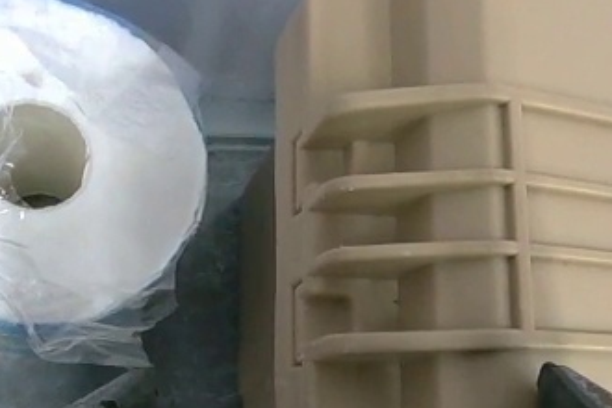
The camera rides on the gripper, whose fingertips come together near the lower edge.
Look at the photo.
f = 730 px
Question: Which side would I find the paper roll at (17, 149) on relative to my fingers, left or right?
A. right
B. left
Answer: B. left

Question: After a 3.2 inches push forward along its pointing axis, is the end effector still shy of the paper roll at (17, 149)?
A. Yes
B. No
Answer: A. Yes

